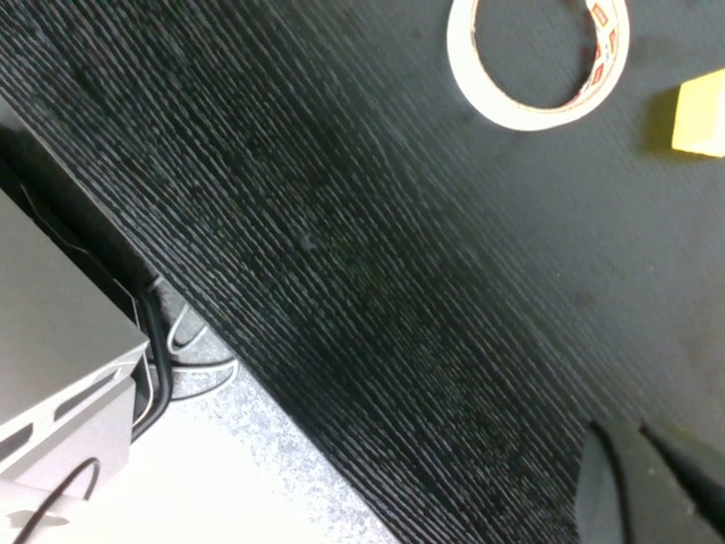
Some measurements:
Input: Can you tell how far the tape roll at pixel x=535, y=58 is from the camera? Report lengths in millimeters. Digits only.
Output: 386
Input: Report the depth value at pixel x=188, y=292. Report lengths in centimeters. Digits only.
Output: 34.7
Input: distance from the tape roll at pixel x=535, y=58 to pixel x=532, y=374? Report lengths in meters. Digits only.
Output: 0.179
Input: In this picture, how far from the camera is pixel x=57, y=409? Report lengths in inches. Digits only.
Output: 30.0
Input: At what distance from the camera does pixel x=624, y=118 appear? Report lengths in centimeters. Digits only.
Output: 39.9
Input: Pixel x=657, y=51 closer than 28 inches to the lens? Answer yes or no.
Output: yes
